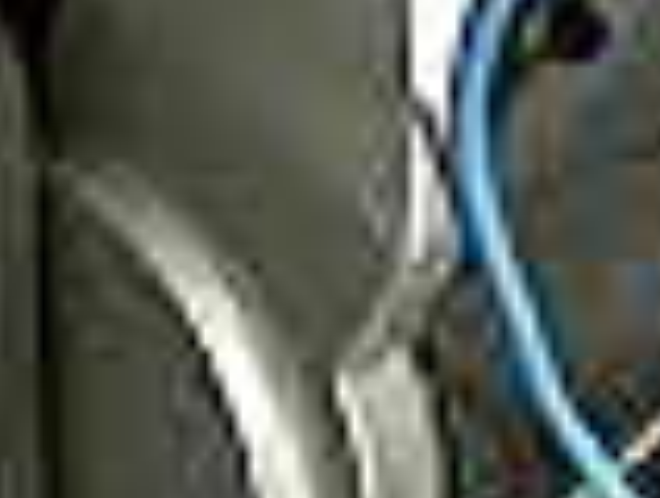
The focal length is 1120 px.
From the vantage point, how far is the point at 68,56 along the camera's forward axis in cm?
17.5

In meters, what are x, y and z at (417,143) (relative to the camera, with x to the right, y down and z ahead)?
(0.011, -0.014, 0.153)

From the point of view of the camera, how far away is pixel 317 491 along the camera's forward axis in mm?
168

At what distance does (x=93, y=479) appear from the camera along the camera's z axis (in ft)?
0.627

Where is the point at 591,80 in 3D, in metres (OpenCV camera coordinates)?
(0.034, -0.023, 0.157)

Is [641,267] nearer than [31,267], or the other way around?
[31,267]

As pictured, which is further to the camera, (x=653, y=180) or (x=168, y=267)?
(x=653, y=180)

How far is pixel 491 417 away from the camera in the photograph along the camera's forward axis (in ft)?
0.630

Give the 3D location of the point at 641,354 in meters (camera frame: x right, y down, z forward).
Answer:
(0.060, 0.021, 0.241)

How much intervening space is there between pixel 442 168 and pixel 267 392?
0.134 ft

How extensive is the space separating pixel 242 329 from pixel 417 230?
0.097 feet

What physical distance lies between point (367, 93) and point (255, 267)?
3.1 centimetres

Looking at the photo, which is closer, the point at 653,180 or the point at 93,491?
the point at 93,491

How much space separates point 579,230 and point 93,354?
0.093 metres

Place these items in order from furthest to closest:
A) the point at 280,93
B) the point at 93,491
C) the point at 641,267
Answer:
1. the point at 641,267
2. the point at 93,491
3. the point at 280,93

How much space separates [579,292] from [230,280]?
79mm

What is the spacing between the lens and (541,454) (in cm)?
20.5

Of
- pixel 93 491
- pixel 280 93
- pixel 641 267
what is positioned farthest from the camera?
pixel 641 267

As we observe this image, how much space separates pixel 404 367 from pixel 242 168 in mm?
37

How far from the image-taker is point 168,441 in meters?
0.177

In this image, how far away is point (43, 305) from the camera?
0.608 ft

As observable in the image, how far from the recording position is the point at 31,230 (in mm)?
170

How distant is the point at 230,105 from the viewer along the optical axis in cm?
16.2
